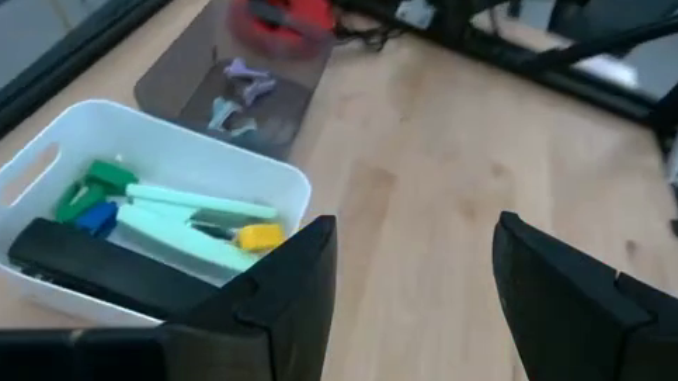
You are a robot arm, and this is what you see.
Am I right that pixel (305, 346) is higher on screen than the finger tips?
no
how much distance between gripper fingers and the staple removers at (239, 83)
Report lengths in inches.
17.4 inches
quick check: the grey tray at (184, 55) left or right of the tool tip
left
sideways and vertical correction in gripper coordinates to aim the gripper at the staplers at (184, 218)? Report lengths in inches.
left 6.2 inches, then down 4.6 inches
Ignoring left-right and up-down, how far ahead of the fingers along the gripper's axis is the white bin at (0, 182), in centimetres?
17.2 centimetres
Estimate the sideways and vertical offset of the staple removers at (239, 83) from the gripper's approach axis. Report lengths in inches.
left 6.2 inches, then down 1.9 inches
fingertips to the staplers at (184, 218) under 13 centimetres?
no
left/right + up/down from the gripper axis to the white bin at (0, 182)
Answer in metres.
left 0.252 metres, then down 0.063 metres
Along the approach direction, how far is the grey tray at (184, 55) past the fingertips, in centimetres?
35.7 centimetres
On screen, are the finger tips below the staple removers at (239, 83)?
yes
